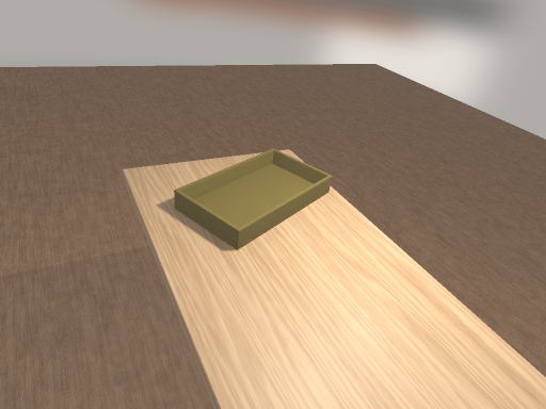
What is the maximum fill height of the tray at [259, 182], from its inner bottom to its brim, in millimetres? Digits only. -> 44
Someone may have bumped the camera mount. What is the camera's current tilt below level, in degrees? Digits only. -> 33
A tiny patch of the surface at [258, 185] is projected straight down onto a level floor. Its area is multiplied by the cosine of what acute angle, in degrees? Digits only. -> 0
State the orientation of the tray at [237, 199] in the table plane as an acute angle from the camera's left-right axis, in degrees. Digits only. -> 51
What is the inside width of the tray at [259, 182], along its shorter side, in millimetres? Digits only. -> 194
